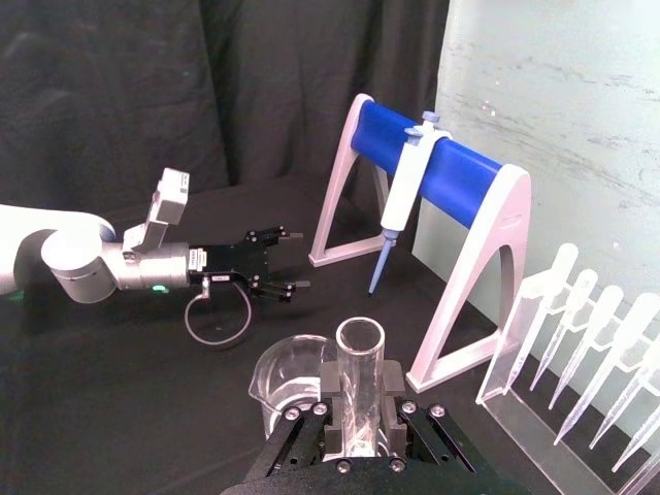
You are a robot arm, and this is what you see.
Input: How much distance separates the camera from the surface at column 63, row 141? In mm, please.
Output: 731 mm.
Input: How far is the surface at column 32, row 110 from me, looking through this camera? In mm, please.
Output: 687 mm.
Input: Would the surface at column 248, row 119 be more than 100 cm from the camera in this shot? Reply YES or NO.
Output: NO.
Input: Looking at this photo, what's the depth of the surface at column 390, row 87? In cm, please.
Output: 88.4 cm.
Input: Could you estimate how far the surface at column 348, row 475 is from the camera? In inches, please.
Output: 3.9 in.
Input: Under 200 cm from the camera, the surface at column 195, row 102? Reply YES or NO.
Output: YES.
